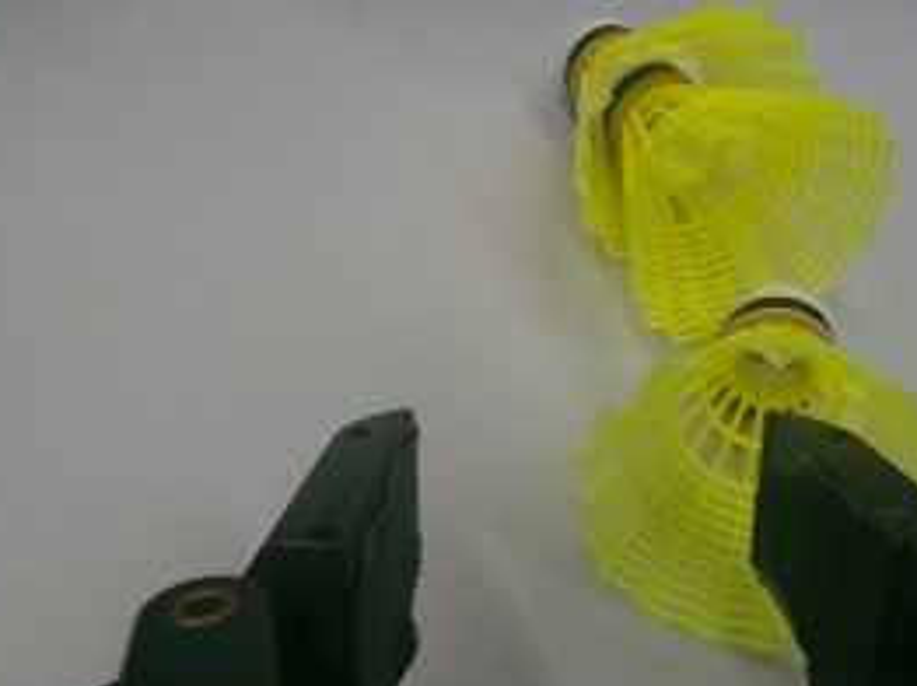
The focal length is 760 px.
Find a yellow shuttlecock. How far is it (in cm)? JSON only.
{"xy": [733, 162], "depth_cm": 19.9}
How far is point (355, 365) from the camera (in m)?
0.168
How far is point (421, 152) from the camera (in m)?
0.212
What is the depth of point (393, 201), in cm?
20.0
